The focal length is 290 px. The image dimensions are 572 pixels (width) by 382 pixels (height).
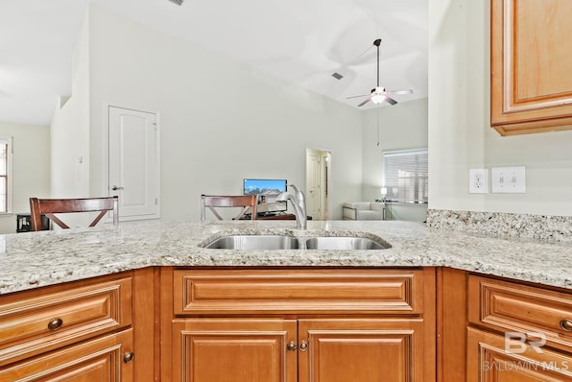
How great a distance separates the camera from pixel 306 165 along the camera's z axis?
609cm

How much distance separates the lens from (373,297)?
0.93 meters

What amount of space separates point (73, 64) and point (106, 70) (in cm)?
151

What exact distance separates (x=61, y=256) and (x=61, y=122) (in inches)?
237

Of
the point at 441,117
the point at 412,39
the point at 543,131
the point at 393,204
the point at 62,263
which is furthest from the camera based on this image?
the point at 393,204

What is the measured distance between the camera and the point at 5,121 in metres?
7.12

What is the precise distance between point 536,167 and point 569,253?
0.45 m

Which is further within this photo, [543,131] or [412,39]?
[412,39]

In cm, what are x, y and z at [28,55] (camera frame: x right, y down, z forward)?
(-373, -197, 432)

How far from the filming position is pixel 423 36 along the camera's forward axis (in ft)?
13.5

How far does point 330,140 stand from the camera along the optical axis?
674 centimetres

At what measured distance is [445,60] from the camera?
1.44m

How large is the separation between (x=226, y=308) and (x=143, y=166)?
3.37 m

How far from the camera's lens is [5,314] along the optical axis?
2.40 ft

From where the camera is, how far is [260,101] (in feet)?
17.1

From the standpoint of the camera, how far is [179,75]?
4.13 metres

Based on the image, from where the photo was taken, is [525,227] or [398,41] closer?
[525,227]

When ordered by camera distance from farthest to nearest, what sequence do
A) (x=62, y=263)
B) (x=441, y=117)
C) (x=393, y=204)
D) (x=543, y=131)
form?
(x=393, y=204), (x=441, y=117), (x=543, y=131), (x=62, y=263)

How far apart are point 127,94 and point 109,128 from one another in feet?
1.56

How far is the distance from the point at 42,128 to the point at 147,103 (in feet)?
19.5

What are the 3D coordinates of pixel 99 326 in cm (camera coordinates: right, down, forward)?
(-54, 40, 87)

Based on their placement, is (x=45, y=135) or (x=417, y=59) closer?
(x=417, y=59)

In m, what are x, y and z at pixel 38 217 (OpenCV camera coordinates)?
(-1.39, 0.15, 1.67)
